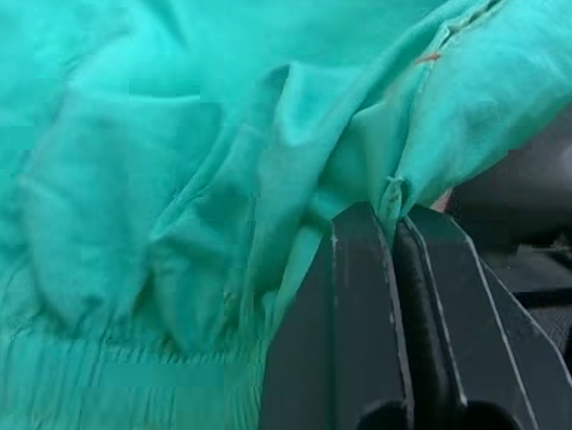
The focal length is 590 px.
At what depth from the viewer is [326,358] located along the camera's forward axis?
0.065m

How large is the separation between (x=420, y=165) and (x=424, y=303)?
2.4cm

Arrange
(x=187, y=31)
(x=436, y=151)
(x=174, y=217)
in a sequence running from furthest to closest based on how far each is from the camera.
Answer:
(x=187, y=31) > (x=174, y=217) > (x=436, y=151)

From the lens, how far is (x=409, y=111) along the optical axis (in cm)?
9.4

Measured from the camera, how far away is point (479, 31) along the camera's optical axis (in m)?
0.098

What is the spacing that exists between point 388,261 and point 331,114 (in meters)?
0.045

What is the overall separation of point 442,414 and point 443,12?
87 millimetres

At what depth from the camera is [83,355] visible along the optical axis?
0.352ft

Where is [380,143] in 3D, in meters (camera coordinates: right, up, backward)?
(0.016, 0.012, -0.097)

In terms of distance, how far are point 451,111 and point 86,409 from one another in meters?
0.078

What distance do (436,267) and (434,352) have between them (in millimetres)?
11

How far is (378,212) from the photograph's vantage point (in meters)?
0.085

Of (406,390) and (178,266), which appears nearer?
(406,390)

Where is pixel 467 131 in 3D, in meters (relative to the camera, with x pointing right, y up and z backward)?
(0.029, 0.013, -0.091)

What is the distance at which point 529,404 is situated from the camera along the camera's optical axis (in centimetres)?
5.8

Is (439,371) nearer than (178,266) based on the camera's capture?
Yes

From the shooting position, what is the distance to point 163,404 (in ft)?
0.346

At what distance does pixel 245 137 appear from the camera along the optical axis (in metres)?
0.130

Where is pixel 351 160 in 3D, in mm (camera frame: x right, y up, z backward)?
(12, 10, -105)

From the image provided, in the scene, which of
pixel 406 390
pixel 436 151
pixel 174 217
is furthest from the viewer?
pixel 174 217

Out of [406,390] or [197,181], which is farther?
[197,181]

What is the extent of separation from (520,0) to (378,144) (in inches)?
1.50

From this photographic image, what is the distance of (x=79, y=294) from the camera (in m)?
0.110
